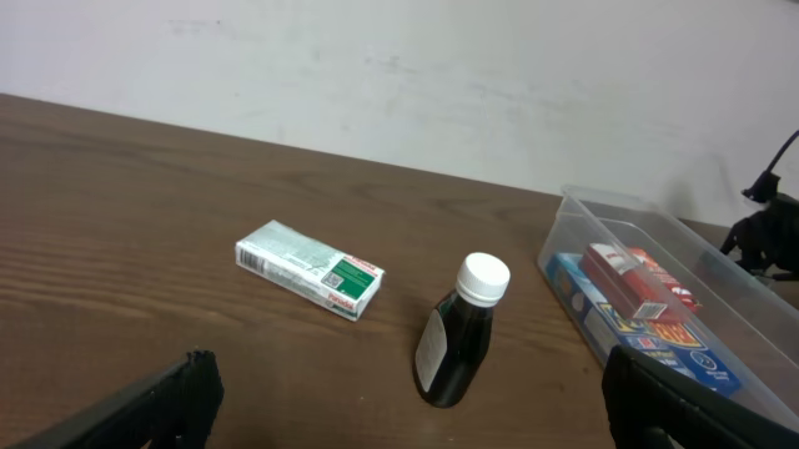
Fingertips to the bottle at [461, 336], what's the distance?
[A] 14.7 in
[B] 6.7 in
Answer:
[B]
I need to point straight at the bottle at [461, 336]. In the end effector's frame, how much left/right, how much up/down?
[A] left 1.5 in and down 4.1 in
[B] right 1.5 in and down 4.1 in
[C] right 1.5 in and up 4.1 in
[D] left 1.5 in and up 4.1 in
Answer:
[B]
